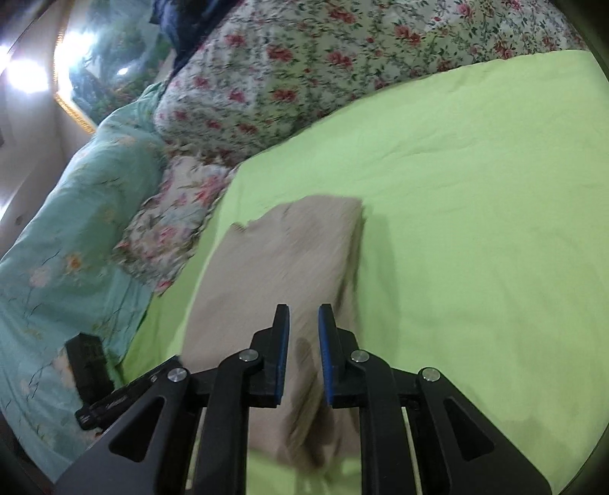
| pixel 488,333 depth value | 12.3cm |
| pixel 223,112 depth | 48.7cm |
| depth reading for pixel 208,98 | 46.1cm |
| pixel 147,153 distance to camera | 58.4cm |
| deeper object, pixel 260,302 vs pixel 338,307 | pixel 260,302 |
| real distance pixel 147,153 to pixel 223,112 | 31.5cm |
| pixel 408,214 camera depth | 22.9cm |
